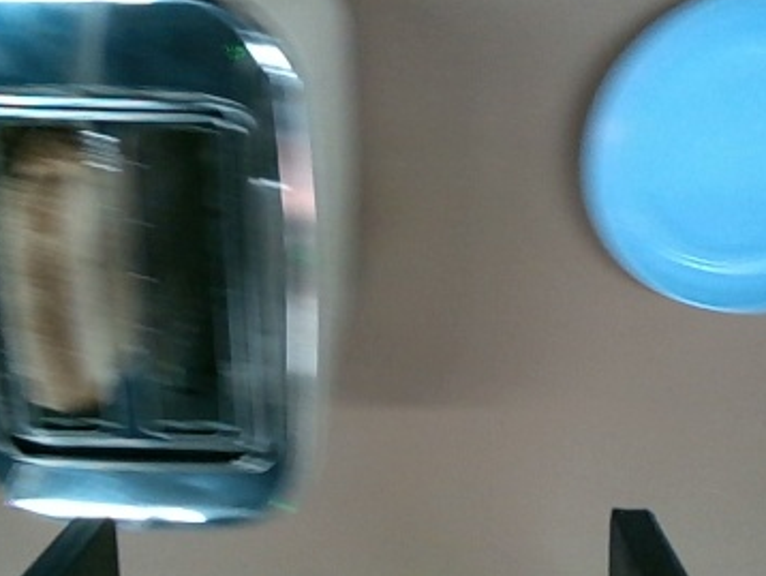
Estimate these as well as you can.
Q: In the approach direction, what's the distance between the fingertips and the blue plate at <764, 146>? (in m) Just the number.
A: 0.334
Q: distance left right from fingers to the blue plate at <764, 146>? (in m) Just the number. Positive means right.
A: 0.213
